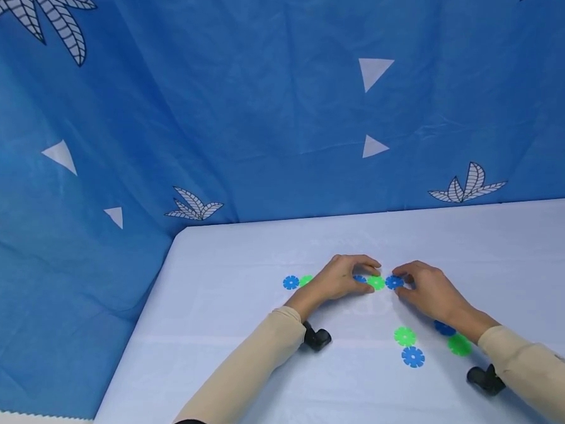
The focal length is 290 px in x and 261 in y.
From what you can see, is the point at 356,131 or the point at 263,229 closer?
the point at 356,131

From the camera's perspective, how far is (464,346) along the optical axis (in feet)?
1.427

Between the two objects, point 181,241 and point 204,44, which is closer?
point 204,44

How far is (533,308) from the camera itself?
51.8 cm

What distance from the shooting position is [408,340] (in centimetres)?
45.7

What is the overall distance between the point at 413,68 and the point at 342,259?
348 mm

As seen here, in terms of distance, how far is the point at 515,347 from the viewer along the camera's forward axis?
0.323 m

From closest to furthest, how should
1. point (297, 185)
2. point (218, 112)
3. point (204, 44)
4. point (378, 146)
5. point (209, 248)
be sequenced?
1. point (204, 44)
2. point (218, 112)
3. point (378, 146)
4. point (297, 185)
5. point (209, 248)

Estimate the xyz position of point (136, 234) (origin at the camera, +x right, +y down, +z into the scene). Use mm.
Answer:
(-286, 50, 581)

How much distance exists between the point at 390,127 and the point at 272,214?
337 mm

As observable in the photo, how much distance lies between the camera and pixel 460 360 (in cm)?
42.5

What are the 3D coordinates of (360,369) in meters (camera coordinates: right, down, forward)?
(0.121, 0.272, 0.442)

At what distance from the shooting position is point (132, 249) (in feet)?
1.844

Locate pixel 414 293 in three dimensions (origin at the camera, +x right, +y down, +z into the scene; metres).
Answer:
(0.211, 0.144, 0.450)

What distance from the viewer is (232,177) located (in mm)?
602

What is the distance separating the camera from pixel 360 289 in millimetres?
499

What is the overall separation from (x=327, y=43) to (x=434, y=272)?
41.0cm

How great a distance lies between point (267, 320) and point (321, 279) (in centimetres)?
11.5

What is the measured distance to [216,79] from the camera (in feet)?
1.391

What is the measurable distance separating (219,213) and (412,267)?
453 mm

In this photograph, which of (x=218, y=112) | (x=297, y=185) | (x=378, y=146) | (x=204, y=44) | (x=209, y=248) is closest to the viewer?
(x=204, y=44)

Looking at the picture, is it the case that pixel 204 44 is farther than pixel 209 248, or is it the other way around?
pixel 209 248

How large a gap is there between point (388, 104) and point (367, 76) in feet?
0.213
